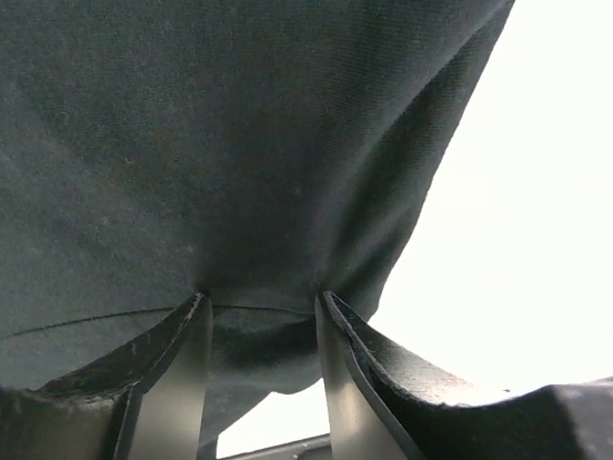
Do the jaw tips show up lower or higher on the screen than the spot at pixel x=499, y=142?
Lower
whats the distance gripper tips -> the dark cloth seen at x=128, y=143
Roughly 6.9 centimetres
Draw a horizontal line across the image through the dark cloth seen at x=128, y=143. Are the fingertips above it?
No
